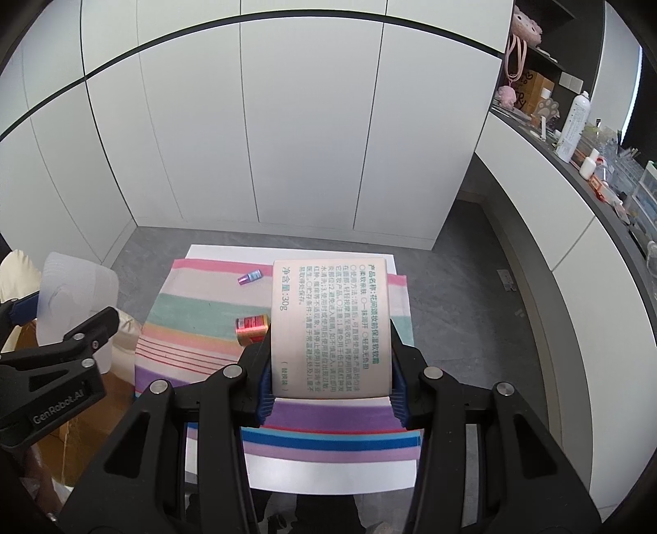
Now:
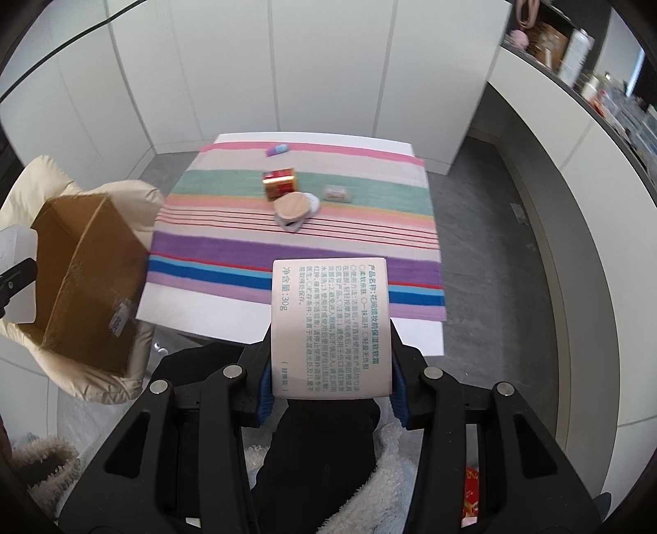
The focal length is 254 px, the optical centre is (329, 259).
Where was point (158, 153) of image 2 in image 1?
[139, 226]
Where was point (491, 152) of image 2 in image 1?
[477, 214]
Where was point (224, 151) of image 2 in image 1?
[196, 271]
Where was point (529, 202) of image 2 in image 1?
[517, 266]
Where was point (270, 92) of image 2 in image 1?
[247, 174]
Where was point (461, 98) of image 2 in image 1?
[448, 174]
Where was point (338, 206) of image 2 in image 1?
hidden
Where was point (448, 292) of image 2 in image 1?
hidden
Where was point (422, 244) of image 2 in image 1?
hidden
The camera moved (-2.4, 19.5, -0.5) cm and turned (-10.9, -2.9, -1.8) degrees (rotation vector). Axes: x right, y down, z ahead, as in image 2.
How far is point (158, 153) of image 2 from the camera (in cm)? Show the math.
In image 1: (139, 226)
Lens distortion: too large to triangulate
Depth ≈ 129.5 cm
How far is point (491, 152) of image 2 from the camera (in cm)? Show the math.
In image 1: (477, 214)
Lens distortion: too large to triangulate
Depth ≈ 143.0 cm
